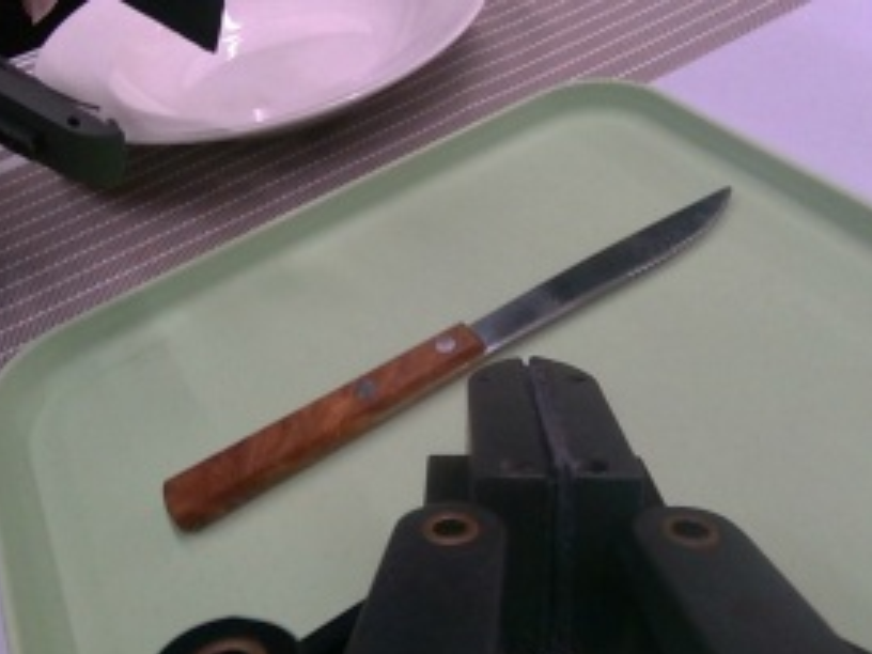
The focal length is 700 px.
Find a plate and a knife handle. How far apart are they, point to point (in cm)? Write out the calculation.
Plate: at (267, 49), depth ≈ 35.4 cm
Knife handle: at (315, 434), depth ≈ 19.4 cm
Offset in the image plane ≈ 19.4 cm
Depth offset = 35.4 - 19.4 = 16.0 cm
Straight-line distance = sqrt(offset in the image plane^2 + depth offset^2) = sqrt(19.4^2 + 16.0^2) = 25.1 cm
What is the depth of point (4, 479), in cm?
20.4
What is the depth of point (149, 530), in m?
0.193
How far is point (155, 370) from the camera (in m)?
0.231
